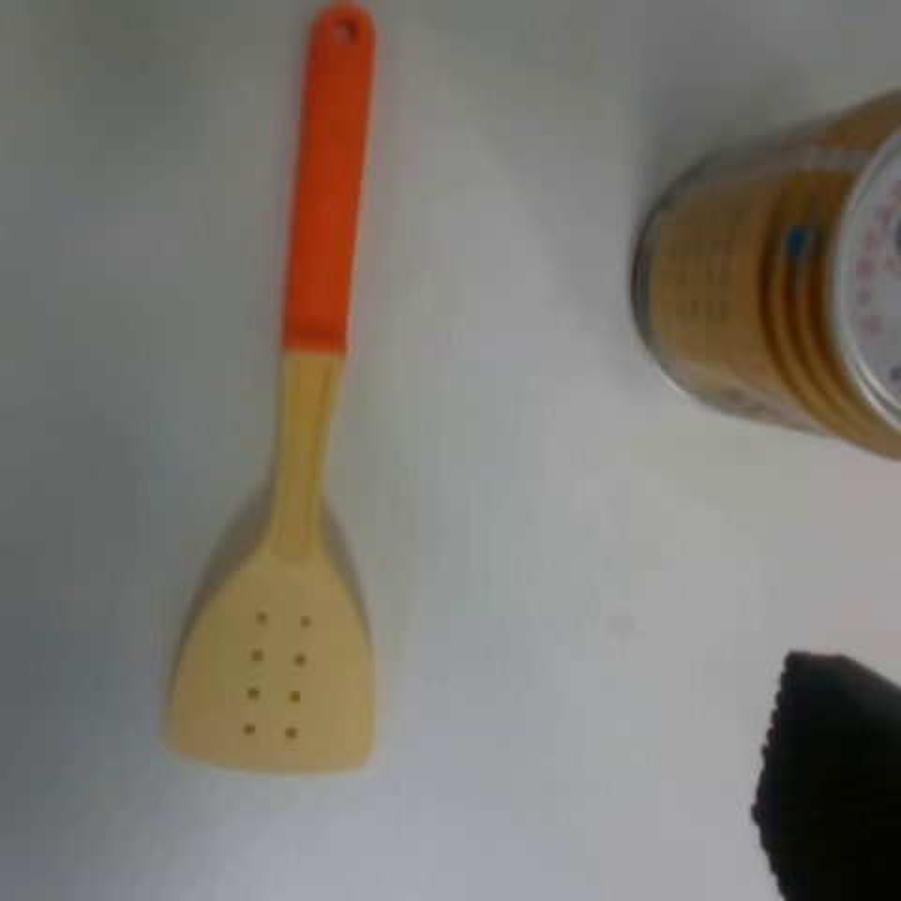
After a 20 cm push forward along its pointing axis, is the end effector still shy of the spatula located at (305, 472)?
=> no
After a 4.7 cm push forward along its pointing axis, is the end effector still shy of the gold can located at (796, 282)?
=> yes
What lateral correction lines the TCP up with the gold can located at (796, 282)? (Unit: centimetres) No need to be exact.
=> That's 8 cm right.
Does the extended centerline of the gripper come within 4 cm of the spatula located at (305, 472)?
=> yes
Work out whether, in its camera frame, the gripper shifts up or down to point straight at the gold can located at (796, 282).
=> Up, in the image.
